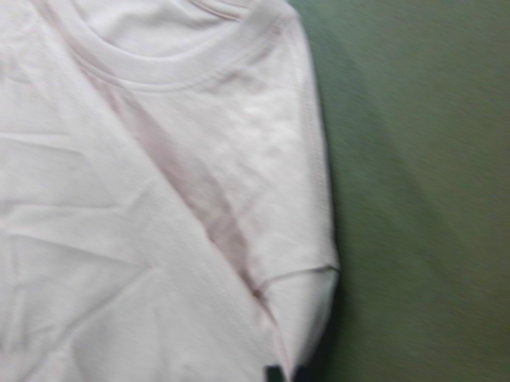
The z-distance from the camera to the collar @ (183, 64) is 210 mm.
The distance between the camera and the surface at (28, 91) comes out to 223 mm.
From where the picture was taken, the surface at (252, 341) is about 175 mm away.
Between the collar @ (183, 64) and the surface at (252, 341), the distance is 153 mm.
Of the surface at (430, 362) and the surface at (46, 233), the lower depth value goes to the surface at (430, 362).
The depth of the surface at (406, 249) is 188 mm.
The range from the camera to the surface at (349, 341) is 188 mm.
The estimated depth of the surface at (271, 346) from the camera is 172 mm.
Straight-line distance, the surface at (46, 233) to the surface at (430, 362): 221 mm.
